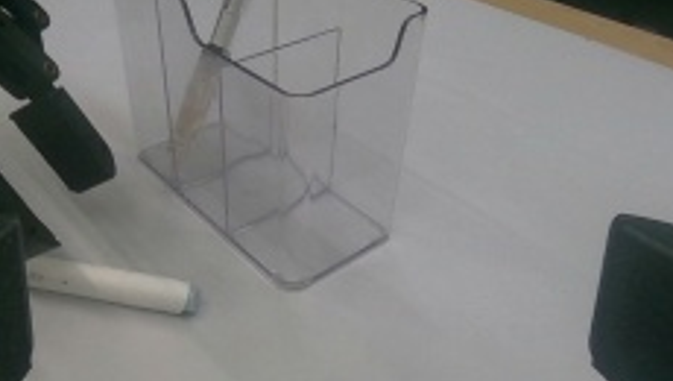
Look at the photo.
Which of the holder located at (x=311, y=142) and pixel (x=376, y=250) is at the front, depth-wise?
the holder located at (x=311, y=142)
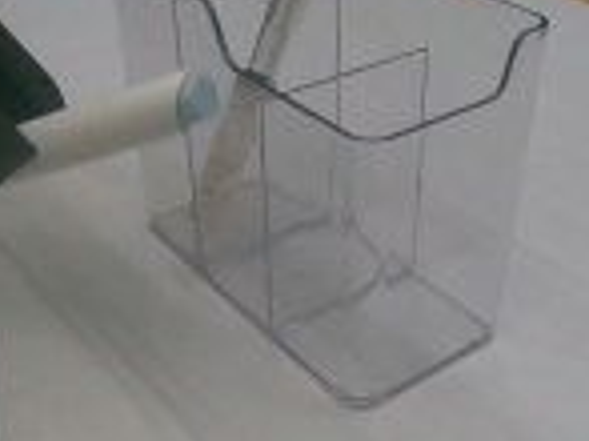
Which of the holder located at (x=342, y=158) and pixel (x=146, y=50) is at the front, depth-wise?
the holder located at (x=342, y=158)
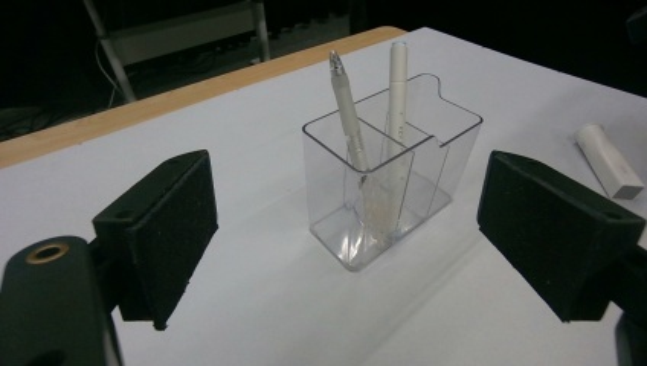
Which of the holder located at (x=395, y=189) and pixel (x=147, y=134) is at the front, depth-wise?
the holder located at (x=395, y=189)
